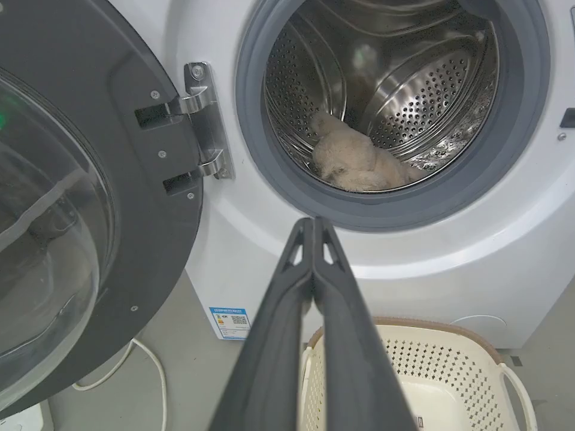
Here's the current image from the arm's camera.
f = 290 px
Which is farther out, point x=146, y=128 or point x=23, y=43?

point x=146, y=128

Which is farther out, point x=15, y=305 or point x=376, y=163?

point x=376, y=163

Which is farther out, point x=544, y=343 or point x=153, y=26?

point x=544, y=343

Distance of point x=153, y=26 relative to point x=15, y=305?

roughly 314 mm

